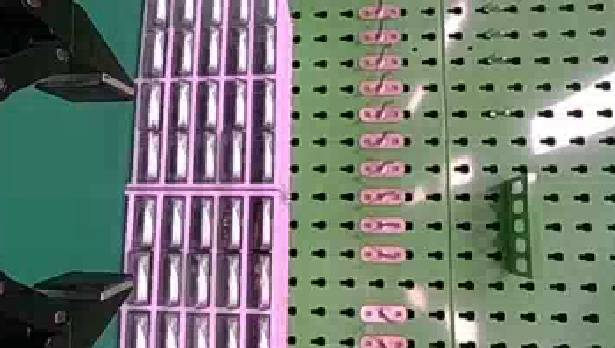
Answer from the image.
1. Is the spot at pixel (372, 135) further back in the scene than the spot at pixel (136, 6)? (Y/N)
Y
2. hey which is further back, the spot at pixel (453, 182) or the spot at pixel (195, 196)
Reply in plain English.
Depth comparison of the spot at pixel (453, 182) and the spot at pixel (195, 196): the farther is the spot at pixel (453, 182).
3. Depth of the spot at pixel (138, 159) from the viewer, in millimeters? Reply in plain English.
The distance from the camera to the spot at pixel (138, 159) is 553 mm.
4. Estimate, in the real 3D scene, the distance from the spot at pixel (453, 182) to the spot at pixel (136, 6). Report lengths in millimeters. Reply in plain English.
A string stretched from the spot at pixel (453, 182) to the spot at pixel (136, 6) would measure 592 mm.
